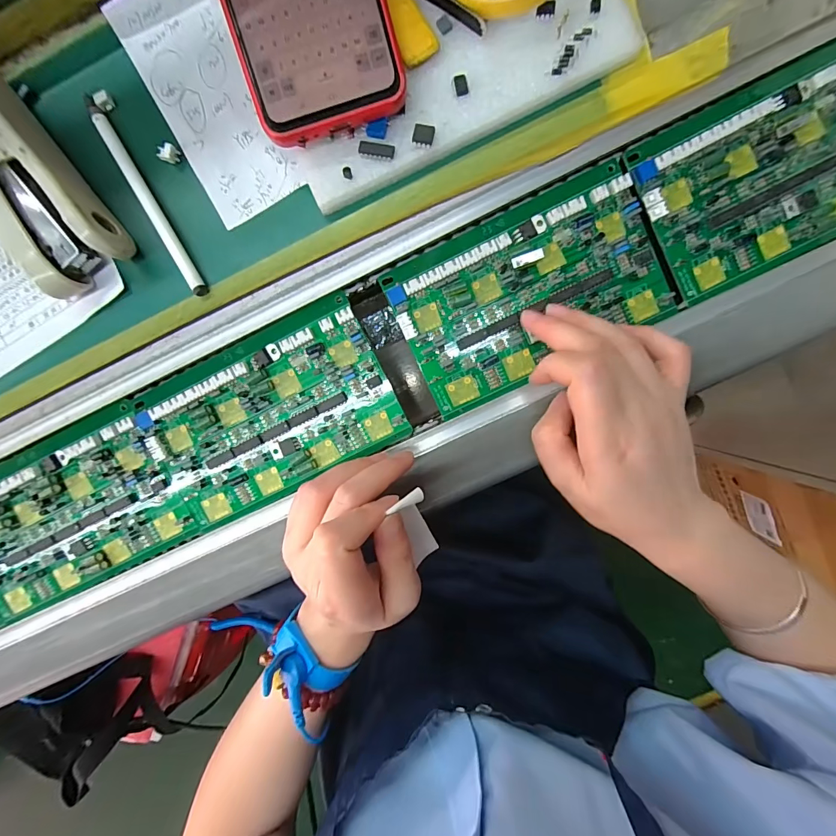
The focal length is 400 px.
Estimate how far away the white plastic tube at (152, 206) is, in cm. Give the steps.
Edges: (93, 93), (197, 296)
Physical size: about 13.1 cm
Size in pixels = sqrt((197 - 93)^2 + (296 - 93)^2) = 228 px
Distance = focal length * physical size / size in pixels = 400 * 13.1 / 228 = 23.0 cm
